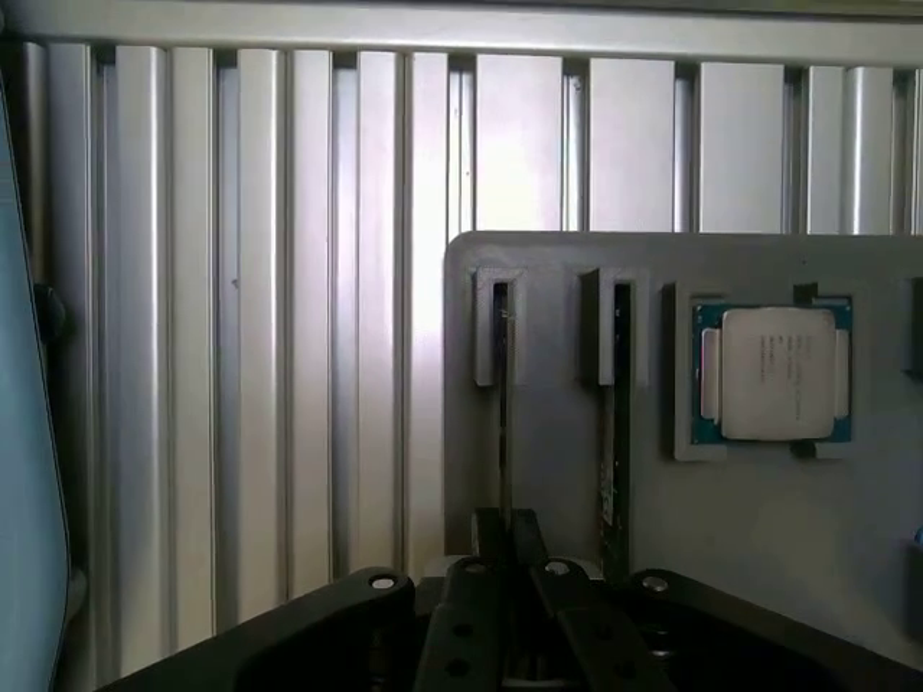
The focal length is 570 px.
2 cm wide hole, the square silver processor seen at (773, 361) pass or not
No
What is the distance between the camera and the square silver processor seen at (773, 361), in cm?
17.6 cm
